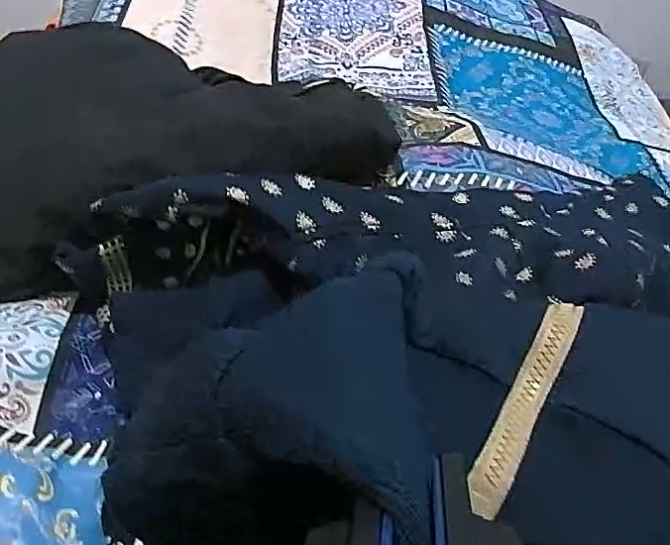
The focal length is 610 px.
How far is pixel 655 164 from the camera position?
62.4cm

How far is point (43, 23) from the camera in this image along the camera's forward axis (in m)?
1.335

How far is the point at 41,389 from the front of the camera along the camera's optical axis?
0.947 feet

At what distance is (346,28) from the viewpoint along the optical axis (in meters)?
0.654

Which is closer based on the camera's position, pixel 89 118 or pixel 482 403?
pixel 482 403

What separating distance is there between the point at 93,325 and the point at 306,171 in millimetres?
149

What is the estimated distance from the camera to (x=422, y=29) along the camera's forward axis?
0.665 metres

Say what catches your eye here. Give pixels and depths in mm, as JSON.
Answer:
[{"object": "navy garment", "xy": [617, 416], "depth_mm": 211}]

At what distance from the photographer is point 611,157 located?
60.1 centimetres

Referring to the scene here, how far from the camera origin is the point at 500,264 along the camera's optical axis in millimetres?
317

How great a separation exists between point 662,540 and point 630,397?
2.34 inches

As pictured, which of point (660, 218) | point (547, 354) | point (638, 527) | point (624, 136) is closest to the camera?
point (638, 527)

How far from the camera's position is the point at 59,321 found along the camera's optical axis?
321mm

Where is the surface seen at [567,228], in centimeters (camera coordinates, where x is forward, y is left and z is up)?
(35.3, -14.1, 2.9)

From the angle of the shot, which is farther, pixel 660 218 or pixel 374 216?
pixel 660 218

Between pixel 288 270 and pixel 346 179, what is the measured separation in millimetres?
78

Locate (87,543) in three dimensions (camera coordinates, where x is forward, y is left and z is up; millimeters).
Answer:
(240, 116, -118)

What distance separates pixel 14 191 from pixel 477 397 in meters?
0.280
